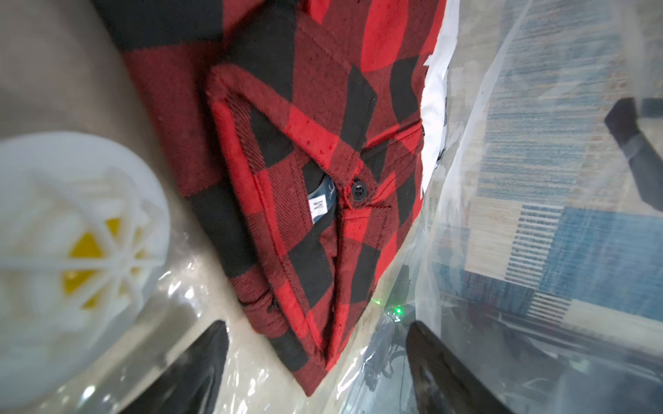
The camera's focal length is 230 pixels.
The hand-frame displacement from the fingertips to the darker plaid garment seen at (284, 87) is 1.4 cm left, 8.5 cm up and 2.9 cm forward.
